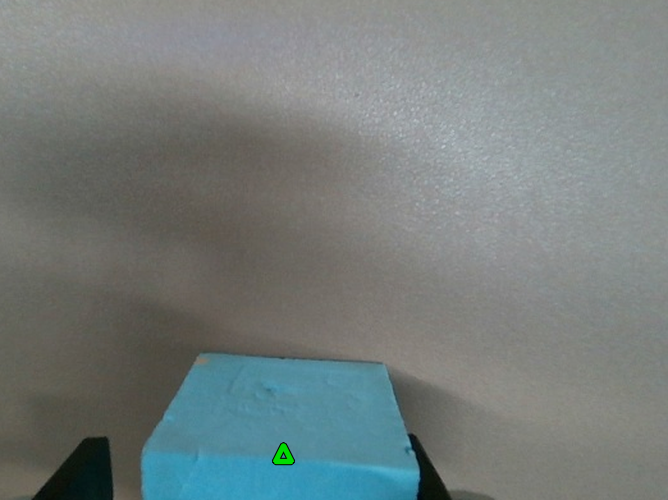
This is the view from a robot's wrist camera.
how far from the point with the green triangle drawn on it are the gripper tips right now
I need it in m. 0.058 m, roughly.
